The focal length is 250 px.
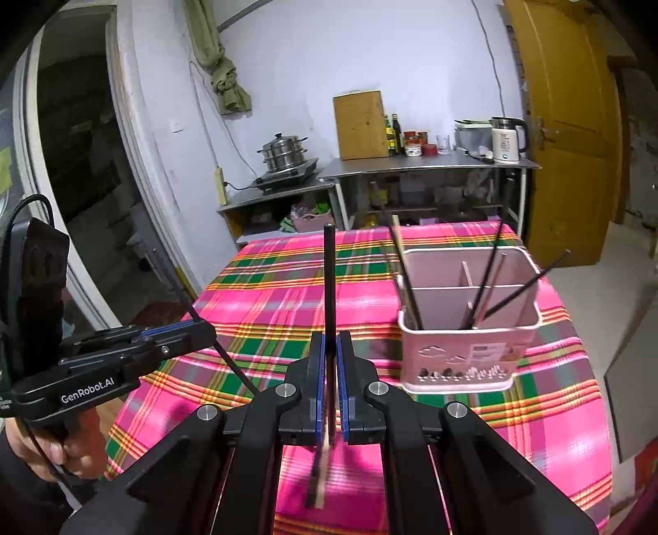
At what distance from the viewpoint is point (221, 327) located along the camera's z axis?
0.455 meters

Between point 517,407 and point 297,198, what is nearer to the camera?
point 517,407

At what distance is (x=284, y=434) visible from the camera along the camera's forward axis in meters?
0.064

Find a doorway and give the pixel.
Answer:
(82,165)

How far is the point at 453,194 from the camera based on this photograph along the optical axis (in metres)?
1.379

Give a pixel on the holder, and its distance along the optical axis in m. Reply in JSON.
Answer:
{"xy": [469, 350], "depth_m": 0.211}

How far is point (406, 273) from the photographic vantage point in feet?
0.768

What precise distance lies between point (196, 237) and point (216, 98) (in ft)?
3.311

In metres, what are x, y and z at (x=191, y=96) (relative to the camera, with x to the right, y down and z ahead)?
(-0.817, -1.077, 1.065)

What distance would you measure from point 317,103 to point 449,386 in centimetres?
170.7

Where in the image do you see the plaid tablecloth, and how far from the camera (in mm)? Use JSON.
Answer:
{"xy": [267, 312], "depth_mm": 459}

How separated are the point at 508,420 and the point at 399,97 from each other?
1.664 meters

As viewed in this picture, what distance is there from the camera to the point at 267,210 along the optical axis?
5.174 feet

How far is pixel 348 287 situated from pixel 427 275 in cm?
20.3

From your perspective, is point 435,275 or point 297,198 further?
point 297,198

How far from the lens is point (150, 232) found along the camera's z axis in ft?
5.285

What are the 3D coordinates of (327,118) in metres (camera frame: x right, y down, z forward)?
(0.001, -1.037, 1.433)

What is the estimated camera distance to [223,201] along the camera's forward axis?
1.432 m

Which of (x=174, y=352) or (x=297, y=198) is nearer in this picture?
(x=174, y=352)

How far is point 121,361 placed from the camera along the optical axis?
3.45 inches
